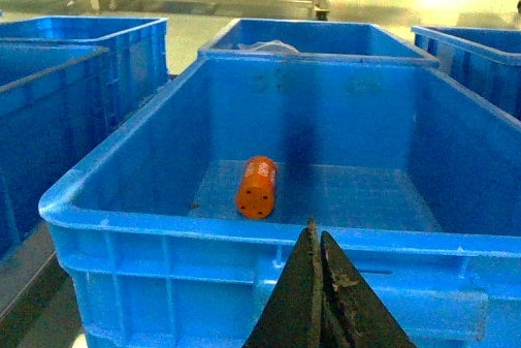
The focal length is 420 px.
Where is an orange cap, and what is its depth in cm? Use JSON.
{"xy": [258, 186], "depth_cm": 46.6}
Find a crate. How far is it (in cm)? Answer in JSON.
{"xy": [175, 232], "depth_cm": 18.1}
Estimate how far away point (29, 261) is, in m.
0.38
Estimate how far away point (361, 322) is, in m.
0.07
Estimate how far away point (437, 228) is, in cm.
46.6
